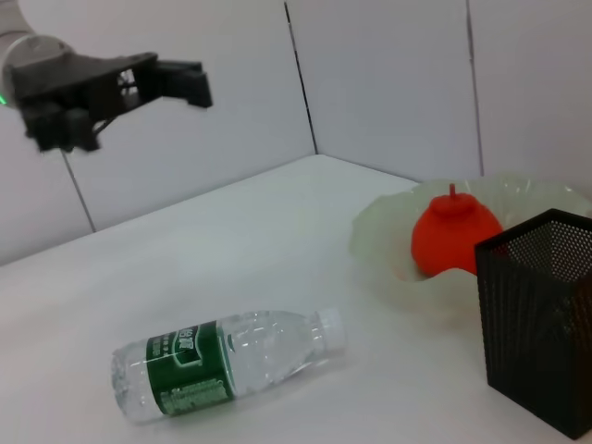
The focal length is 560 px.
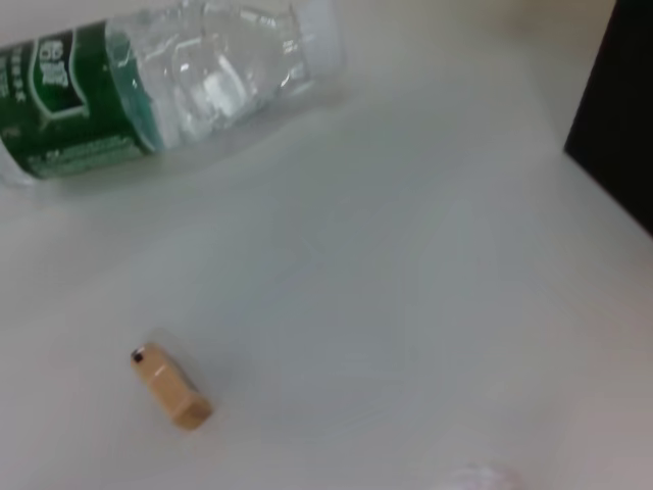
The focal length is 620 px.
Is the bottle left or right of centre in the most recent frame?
left

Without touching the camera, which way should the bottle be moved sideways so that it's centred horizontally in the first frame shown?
right

